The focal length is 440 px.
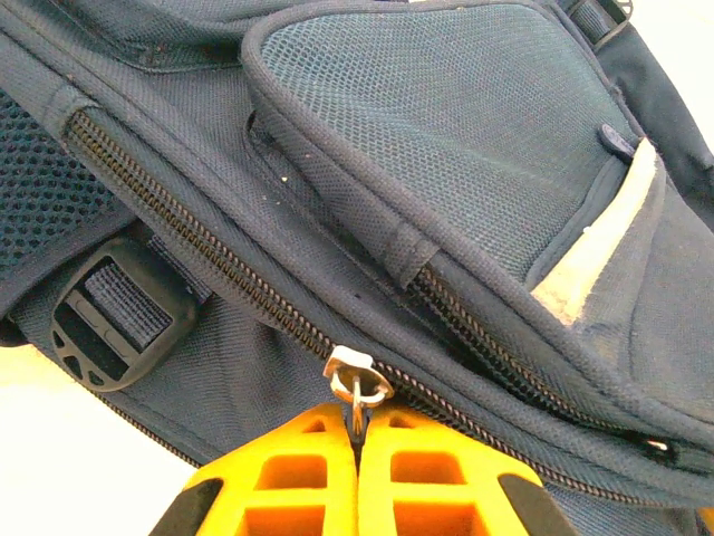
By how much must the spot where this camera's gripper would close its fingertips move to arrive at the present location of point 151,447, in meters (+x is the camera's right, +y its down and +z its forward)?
(-0.079, 0.034, 0.073)

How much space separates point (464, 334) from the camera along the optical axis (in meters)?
0.082

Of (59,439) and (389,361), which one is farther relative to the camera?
(59,439)

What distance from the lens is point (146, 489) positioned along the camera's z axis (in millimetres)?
161

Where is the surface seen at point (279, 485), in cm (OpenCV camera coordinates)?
(-1.2, 3.6, 7.2)

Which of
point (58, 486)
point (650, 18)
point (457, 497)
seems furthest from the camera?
point (650, 18)

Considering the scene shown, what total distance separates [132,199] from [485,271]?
6.8 centimetres

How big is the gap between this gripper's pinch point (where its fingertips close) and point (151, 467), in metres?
0.113

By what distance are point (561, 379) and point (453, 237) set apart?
33mm

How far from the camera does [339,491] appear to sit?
60 mm

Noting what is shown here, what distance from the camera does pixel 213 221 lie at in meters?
0.081

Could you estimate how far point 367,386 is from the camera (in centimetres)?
8.2

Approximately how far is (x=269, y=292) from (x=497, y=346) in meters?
0.043

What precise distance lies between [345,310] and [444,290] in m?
0.019

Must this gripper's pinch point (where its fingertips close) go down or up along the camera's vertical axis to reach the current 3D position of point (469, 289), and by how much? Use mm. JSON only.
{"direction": "up", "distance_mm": 31}

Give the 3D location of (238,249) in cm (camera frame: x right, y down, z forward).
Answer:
(-2.1, -0.3, 8.0)

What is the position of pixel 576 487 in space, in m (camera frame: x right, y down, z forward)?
(0.043, 0.042, 0.083)

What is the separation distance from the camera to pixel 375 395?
0.080 meters

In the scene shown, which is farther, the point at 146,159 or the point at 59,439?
the point at 59,439

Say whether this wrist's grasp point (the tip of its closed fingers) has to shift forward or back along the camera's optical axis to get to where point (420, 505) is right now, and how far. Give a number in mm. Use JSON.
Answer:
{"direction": "back", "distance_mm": 34}

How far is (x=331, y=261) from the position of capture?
83mm

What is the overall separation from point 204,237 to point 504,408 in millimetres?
64

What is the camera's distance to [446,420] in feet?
0.269

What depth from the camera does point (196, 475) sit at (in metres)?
0.066

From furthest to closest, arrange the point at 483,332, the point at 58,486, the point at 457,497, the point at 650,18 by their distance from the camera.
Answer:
the point at 650,18 → the point at 58,486 → the point at 483,332 → the point at 457,497

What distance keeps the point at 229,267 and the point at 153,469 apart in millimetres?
123
